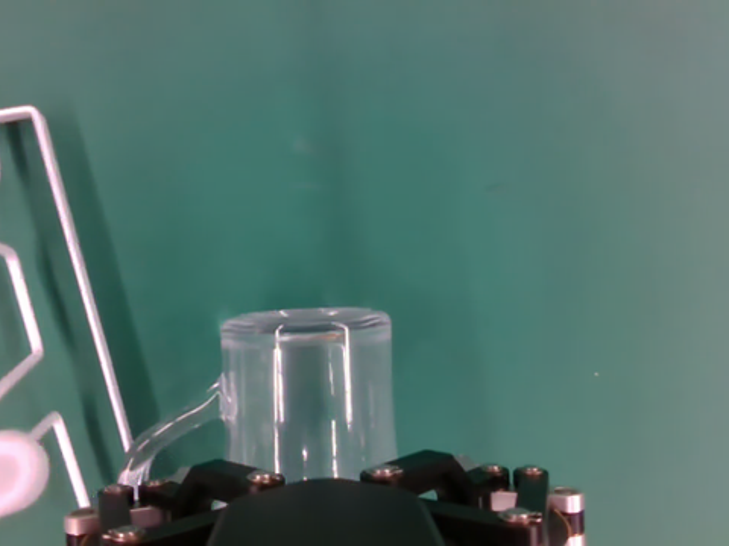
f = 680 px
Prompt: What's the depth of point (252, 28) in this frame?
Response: 318 mm

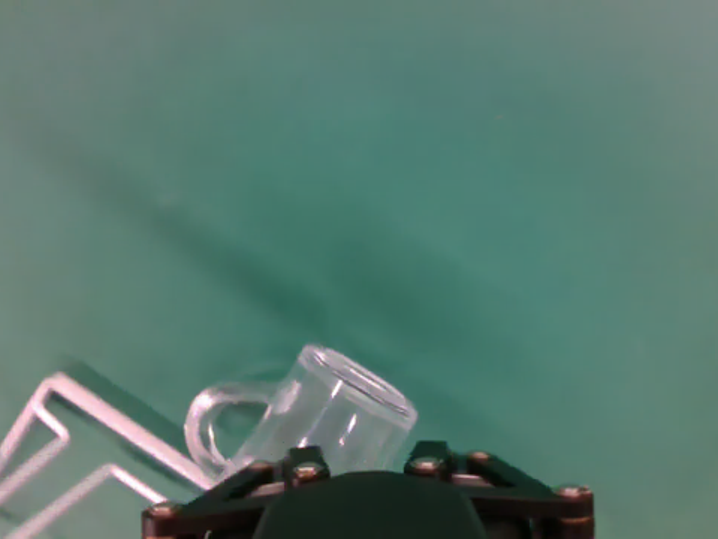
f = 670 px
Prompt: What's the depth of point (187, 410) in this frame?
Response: 408 mm

